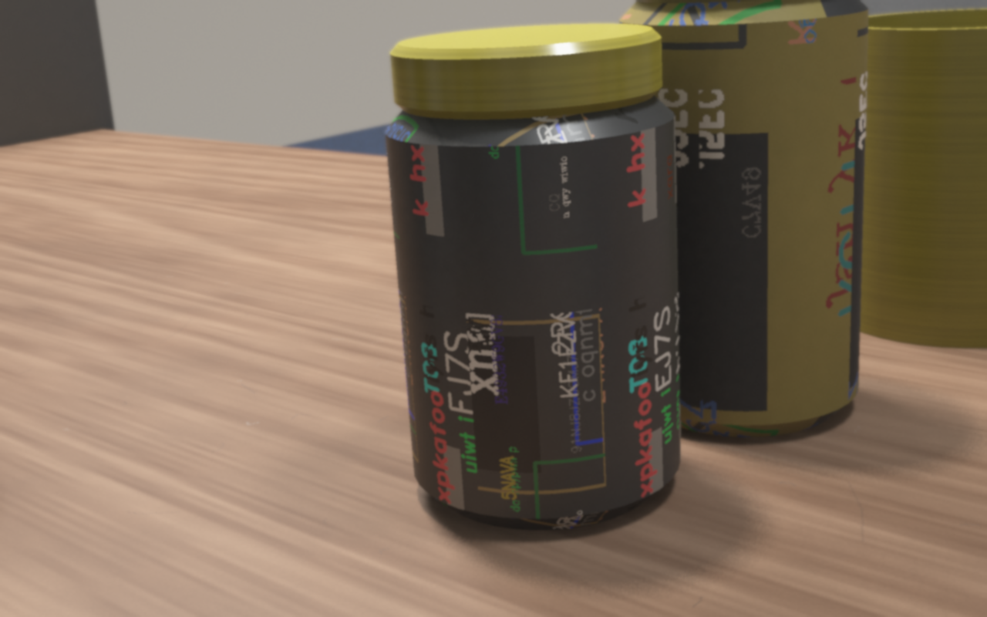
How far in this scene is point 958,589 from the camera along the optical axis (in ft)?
0.841

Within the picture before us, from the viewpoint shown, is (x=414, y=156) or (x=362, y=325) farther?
(x=362, y=325)

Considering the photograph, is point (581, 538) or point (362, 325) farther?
point (362, 325)

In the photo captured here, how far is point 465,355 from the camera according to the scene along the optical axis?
27.9 cm

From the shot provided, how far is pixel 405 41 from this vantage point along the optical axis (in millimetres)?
291

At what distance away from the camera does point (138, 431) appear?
0.370 metres

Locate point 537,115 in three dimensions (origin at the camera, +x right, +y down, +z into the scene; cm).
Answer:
(0.9, -4.1, 26.3)

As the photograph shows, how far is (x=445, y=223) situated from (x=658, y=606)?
3.68 inches

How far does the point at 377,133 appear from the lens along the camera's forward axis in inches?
226.06

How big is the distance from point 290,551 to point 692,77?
15.1cm

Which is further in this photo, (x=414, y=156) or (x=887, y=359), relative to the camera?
(x=887, y=359)

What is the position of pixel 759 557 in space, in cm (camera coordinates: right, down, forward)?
(5.9, 5.5, 27.4)

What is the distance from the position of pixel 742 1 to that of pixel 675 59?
21 mm

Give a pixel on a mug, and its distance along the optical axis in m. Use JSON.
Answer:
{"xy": [926, 180], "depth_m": 0.385}

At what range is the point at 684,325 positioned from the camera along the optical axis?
330 millimetres

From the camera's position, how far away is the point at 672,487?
0.311m

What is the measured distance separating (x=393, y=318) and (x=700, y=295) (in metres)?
0.168

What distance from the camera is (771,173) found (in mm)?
311
